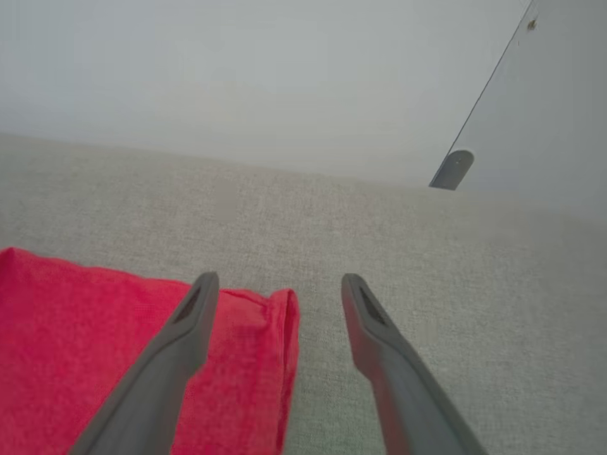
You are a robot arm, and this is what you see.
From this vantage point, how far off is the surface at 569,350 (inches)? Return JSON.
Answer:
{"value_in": 8.7}
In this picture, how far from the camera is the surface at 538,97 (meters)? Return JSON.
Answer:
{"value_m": 0.402}
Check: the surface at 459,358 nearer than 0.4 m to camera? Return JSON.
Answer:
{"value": true}
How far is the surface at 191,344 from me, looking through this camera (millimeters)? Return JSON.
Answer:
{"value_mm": 78}
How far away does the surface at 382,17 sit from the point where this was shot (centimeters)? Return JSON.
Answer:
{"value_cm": 34.1}
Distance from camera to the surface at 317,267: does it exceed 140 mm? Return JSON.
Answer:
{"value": true}
